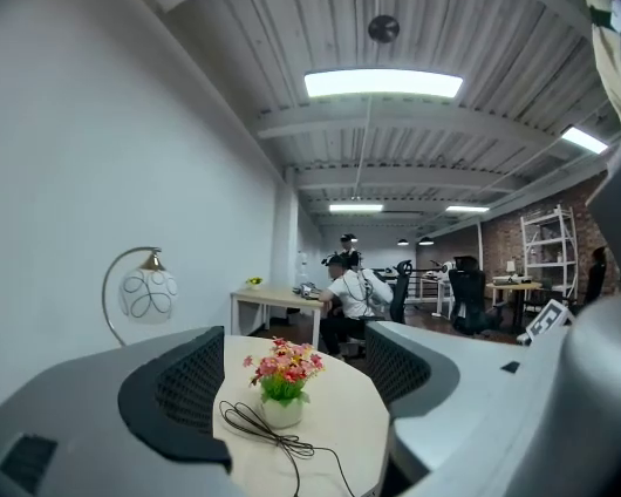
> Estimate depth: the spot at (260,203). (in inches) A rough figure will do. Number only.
97
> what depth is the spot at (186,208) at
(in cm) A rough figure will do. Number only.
116
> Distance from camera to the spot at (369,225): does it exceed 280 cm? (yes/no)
Yes.
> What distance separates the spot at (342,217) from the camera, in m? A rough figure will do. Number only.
5.56
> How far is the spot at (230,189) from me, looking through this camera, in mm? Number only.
1698
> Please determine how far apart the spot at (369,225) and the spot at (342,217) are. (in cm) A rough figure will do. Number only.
91
